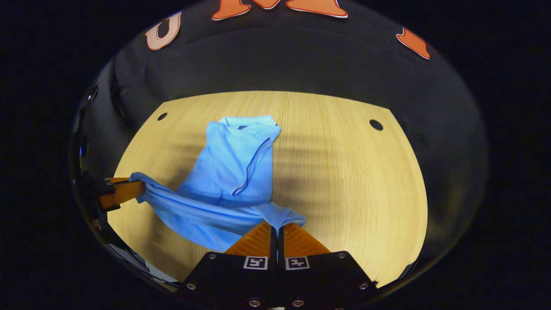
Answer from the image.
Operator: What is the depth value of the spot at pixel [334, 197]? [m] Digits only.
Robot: 0.255
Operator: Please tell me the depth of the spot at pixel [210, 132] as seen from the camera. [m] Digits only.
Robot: 0.350
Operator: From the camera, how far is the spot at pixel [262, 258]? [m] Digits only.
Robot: 0.068
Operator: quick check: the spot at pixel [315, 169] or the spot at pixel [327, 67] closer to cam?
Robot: spot at pixel [315, 169]
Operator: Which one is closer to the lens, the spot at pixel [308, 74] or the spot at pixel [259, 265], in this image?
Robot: spot at pixel [259, 265]
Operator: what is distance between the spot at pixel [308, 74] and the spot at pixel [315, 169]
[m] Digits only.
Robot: 0.359
